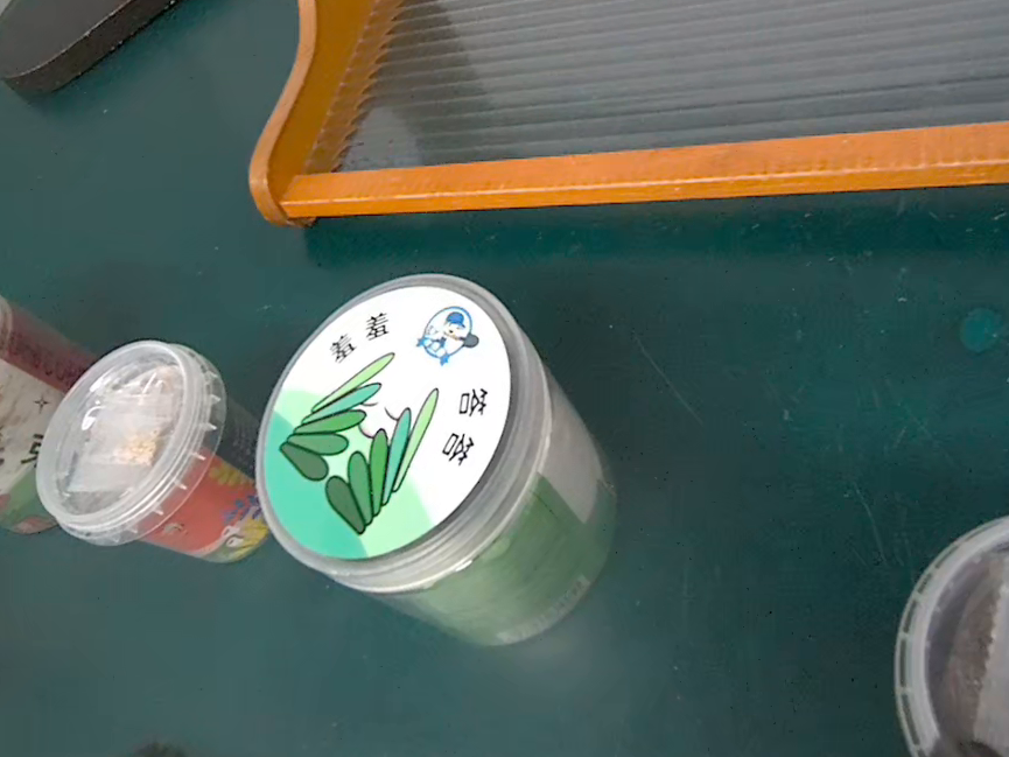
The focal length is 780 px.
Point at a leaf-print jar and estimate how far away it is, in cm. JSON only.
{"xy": [436, 483], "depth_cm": 20.2}
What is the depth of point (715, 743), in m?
0.23
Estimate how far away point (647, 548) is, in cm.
26.5
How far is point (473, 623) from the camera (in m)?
0.24
